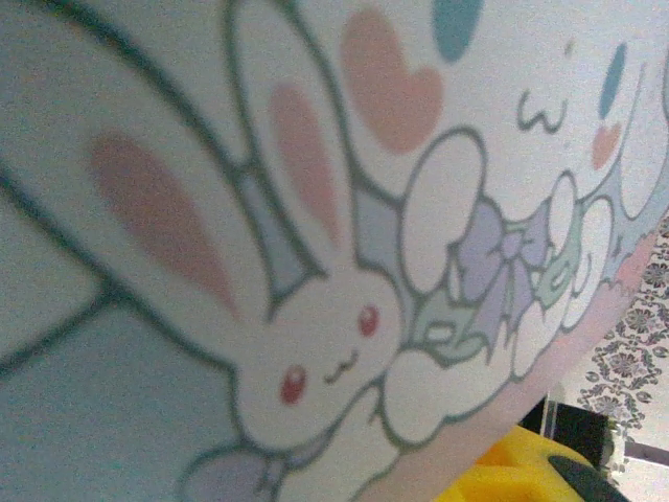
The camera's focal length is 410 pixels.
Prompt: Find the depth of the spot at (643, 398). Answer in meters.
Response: Depth: 0.50 meters.

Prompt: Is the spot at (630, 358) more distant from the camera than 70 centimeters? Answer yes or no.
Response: No

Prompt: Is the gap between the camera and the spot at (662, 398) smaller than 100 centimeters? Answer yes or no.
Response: Yes

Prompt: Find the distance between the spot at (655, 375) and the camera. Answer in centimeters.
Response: The camera is 50 centimeters from the spot at (655, 375).

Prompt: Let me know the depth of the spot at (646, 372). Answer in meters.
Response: The depth is 0.50 meters.

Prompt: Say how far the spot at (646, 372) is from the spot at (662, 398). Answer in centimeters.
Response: The distance is about 3 centimeters.

